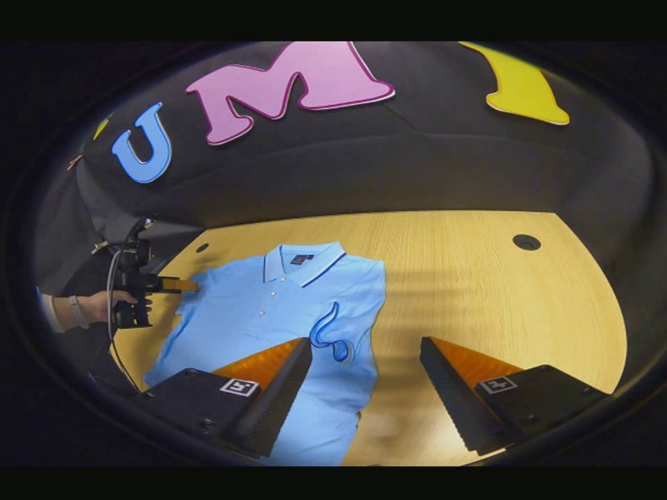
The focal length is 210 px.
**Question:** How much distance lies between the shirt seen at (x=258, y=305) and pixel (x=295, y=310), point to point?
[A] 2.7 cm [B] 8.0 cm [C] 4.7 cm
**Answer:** [B] 8.0 cm

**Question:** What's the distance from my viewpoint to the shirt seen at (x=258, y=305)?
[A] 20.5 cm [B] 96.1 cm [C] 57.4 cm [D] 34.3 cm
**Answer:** [D] 34.3 cm

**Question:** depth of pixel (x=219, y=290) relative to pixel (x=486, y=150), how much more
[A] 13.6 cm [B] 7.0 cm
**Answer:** [A] 13.6 cm

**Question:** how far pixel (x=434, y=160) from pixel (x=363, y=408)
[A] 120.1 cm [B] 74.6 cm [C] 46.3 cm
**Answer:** [C] 46.3 cm

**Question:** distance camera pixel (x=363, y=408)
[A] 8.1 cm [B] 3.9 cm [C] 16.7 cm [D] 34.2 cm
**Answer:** [C] 16.7 cm

